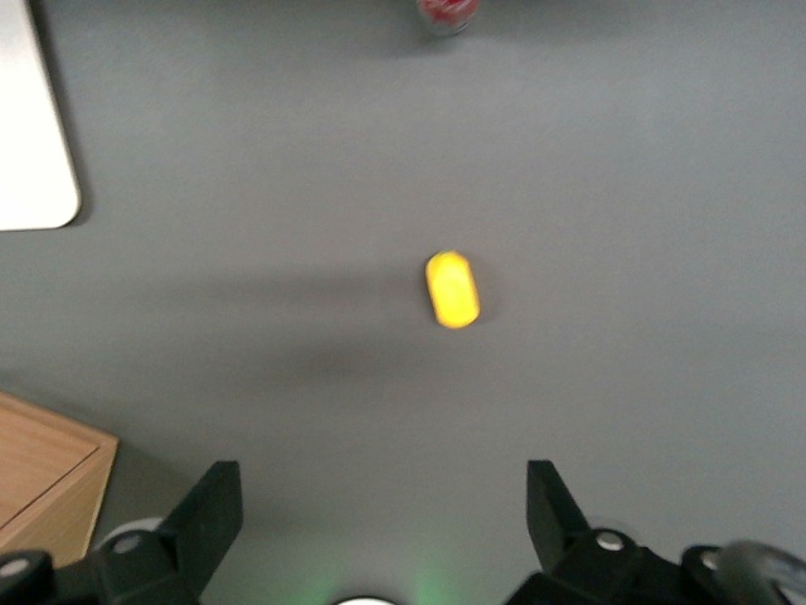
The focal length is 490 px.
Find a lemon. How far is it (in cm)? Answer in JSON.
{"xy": [452, 289], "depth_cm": 48.4}
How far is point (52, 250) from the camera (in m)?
0.539
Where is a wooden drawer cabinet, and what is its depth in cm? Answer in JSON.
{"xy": [44, 473], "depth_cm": 53.2}
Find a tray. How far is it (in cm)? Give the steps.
Location: (32, 139)
Edges: (41, 43), (41, 228)
Apparent size = 228 - 43 = 185 px
Actual size ≈ 18.6 cm
Distance from the camera = focal length × actual size / apparent size = 490 × 18.6 / 185 = 49.3 cm
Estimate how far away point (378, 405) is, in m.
0.581
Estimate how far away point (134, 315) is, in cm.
56.0
